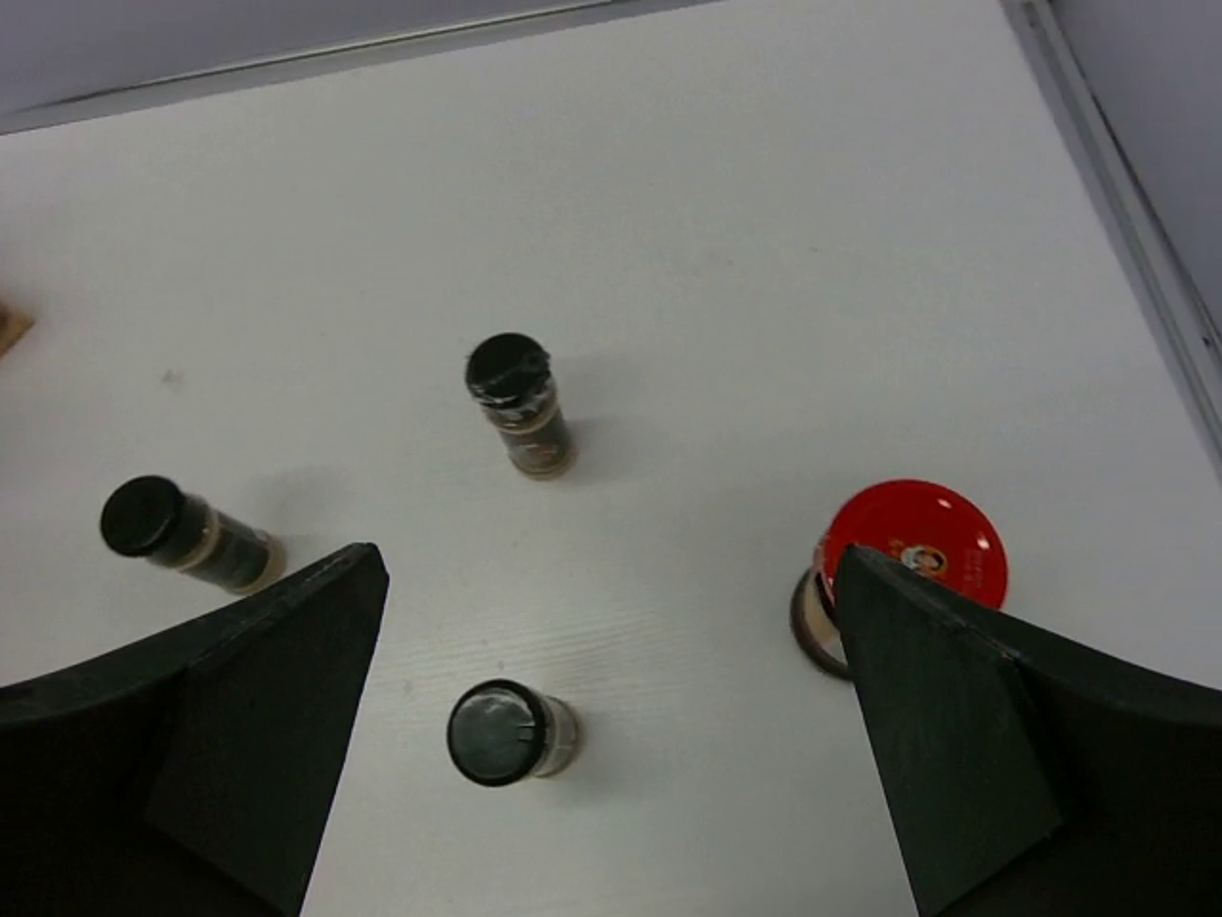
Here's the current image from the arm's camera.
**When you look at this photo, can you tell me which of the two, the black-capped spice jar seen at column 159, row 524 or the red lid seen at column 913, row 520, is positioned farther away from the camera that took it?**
the black-capped spice jar

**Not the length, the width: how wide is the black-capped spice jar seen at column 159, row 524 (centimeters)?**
4 cm

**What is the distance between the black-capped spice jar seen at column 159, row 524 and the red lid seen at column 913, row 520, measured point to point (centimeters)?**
33 cm

